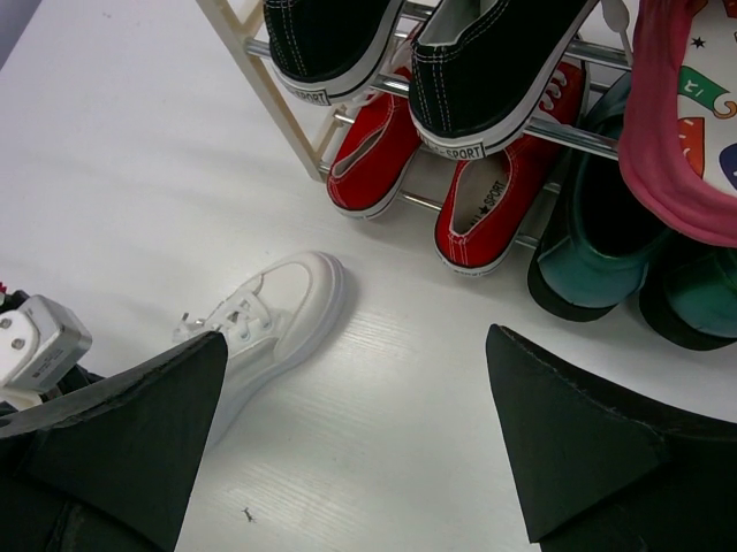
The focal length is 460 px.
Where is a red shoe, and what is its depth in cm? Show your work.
Location: (380, 144)
Opposite edges: (343, 142), (403, 170)
Apparent size = sqrt((403 - 343)**2 + (170 - 142)**2) = 66 px
True size ~ 5.8 cm
Distance = focal length * true size / apparent size = 460 * 5.8 / 66 = 40.4 cm
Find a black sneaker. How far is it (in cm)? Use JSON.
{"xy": [328, 45], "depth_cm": 23.3}
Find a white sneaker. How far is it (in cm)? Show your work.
Location: (280, 315)
Opposite edges: (222, 302), (286, 370)
Apparent size = sqrt((286 - 222)**2 + (370 - 302)**2) = 93 px
True size ~ 8.6 cm
Distance = focal length * true size / apparent size = 460 * 8.6 / 93 = 42.5 cm
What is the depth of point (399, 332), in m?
0.420
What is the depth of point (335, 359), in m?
0.424
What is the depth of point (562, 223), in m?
0.309
